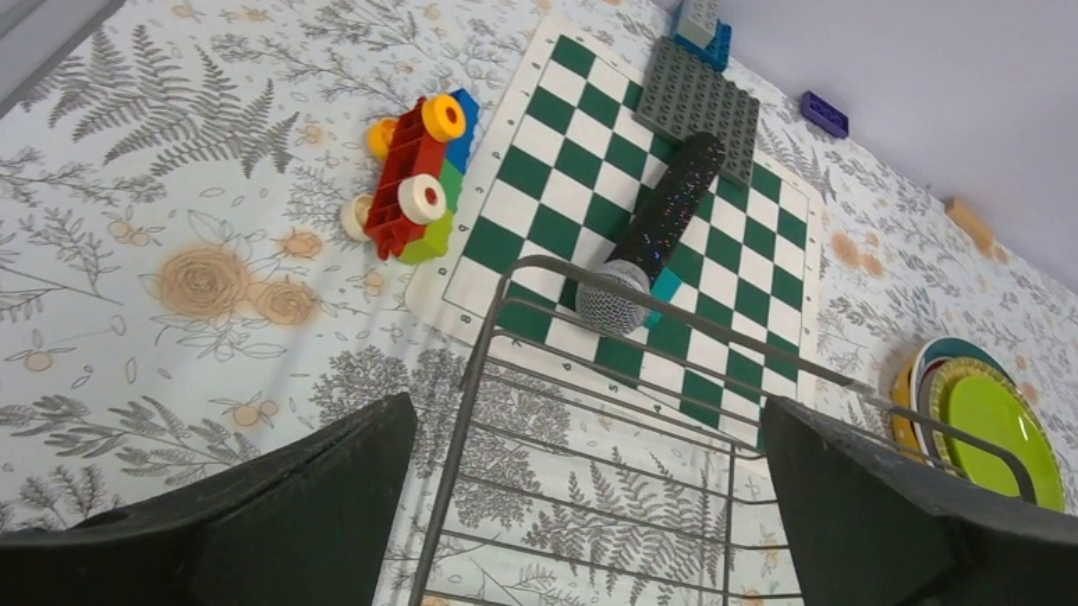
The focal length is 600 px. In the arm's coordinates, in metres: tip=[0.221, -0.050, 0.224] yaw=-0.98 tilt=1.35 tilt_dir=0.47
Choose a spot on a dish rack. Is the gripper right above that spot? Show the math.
Dish rack: at (702, 438)
Going straight down, the gripper lands at: (402, 520)
Error right in the image ≈ 0.207 m
Error up in the image ≈ 0.071 m
Image right, in the arm's axes = (cos(yaw), sin(yaw)) = (cos(-0.98), sin(-0.98)) = (0.557, -0.830)
Image up, in the arm's axes = (-sin(yaw), cos(yaw)) = (0.830, 0.557)
Move = error right · image right + error up · image up = 0.207 · (0.557, -0.830) + 0.071 · (0.830, 0.557) = (0.174, -0.132) m
Goal = tip + move = (0.221, -0.050) + (0.174, -0.132) = (0.395, -0.182) m
Distance to move = √(0.174² + (-0.132)²) = 0.218 m
Lined up (within 0.02 m)? 0.218 ≥ 0.02, so no
